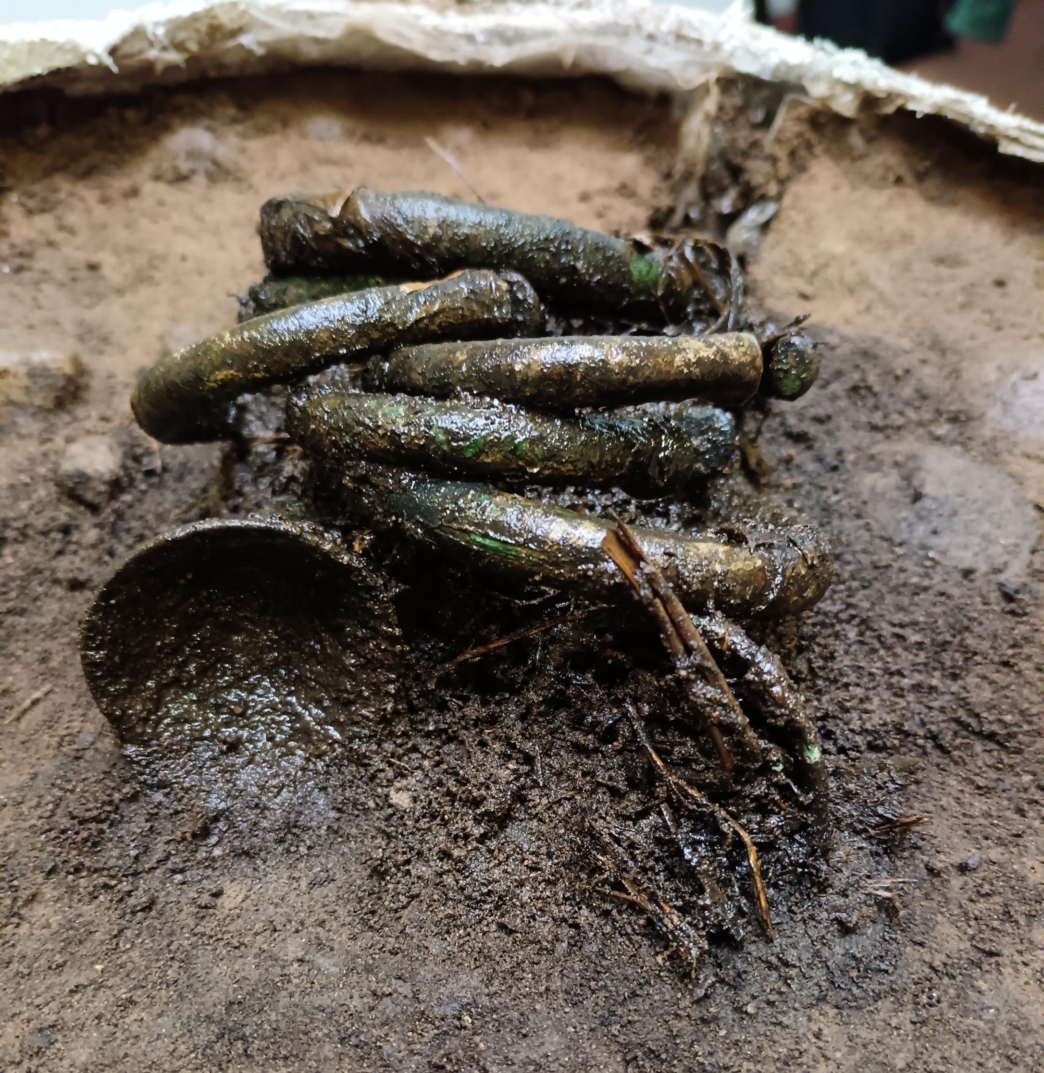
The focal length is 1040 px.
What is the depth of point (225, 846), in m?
0.156
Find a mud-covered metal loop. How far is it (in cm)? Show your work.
Location: (477, 245)
Endpoints: (261, 216), (712, 293)
Size in pixels = √((712 - 261)² + (293 - 216)²) = 458 px
Real size ≈ 7.6 cm
Distance = focal length × real size / size in pixels = 1040 × 7.6 / 458 = 17.3 cm
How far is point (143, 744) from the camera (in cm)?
16.2
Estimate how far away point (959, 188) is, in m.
0.219
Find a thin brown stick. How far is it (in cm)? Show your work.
Location: (683, 646)
Endpoints: (616, 521), (754, 760)
Size in pixels = √((754 - 616)² + (760 - 521)²) = 276 px
Real size ≈ 3.7 cm
Distance = focal length × real size / size in pixels = 1040 × 3.7 / 276 = 13.9 cm
